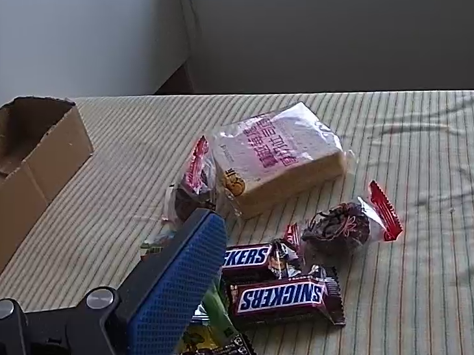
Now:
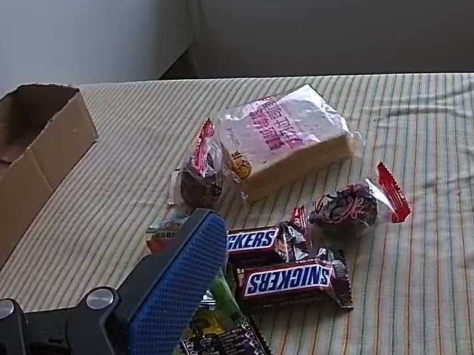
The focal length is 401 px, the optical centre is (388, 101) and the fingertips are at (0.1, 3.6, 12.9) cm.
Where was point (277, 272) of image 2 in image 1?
[270, 289]
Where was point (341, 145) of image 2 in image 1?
[334, 162]
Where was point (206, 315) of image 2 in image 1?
[199, 330]
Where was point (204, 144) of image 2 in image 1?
[198, 161]
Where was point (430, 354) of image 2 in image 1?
out of view
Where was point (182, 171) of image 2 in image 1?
[176, 187]
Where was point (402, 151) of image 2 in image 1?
[394, 169]
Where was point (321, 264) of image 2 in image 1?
[314, 281]
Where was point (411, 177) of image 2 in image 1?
[404, 195]
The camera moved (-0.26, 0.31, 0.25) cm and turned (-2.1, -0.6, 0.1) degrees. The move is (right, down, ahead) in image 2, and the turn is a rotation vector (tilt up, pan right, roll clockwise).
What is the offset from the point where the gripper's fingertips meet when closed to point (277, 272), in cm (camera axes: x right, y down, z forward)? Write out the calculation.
Match in image 1: (270, 289)
Lens distortion: too large to triangulate
Depth ≈ 22.5 cm
Right of the camera ≈ -6.9 cm
Down from the camera ≈ 10.6 cm
Offset = (right, down, depth) - fingertips = (-6.9, 10.6, 22.5) - (0.1, 3.6, 12.9) = (-7.0, 7.0, 9.6) cm
Between the fingers? no
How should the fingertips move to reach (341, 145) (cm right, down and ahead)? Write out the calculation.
Match in image 1: (334, 162)
Lens distortion: small
Corrected for the turn = (334, 162) rotated by (2.1, 0.6, -0.1) degrees = (339, 147)
Shift in x = 339 - 341 = -2 px, too small to triangulate
Depth ≈ 33.7 cm
Right of the camera = (x - centre x) * depth / focal length = (341 - 388) * 33.7 / 401 = -3.9 cm
Down from the camera = (y - centre y) * depth / focal length = (145 - 101) * 33.7 / 401 = 3.7 cm
Offset = (right, down, depth) - fingertips = (-3.9, 3.7, 33.7) - (0.1, 3.6, 12.9) = (-4.0, 0.1, 20.8) cm
Between the fingers? no
